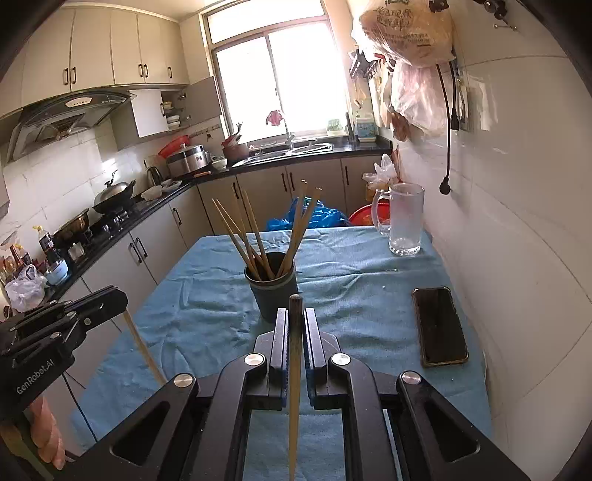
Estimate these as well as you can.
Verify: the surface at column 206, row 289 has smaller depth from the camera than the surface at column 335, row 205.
Yes

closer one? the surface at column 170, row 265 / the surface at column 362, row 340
The surface at column 362, row 340

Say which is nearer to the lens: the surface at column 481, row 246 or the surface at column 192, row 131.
The surface at column 481, row 246

